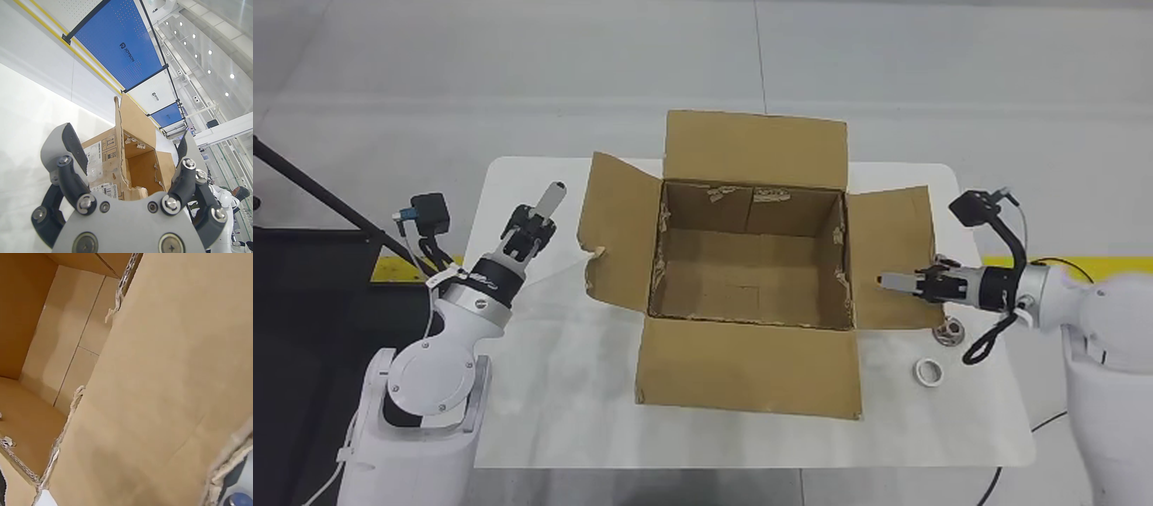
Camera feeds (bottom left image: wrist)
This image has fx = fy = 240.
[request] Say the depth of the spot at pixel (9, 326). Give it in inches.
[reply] about 16.4 in
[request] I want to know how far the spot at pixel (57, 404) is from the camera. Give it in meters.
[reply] about 0.402 m
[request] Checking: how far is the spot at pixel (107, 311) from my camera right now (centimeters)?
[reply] about 37.5 cm
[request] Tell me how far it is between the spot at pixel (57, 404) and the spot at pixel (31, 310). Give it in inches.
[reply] about 6.9 in
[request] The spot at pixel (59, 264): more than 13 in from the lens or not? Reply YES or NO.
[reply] YES
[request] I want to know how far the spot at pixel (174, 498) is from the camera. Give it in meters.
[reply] about 0.107 m
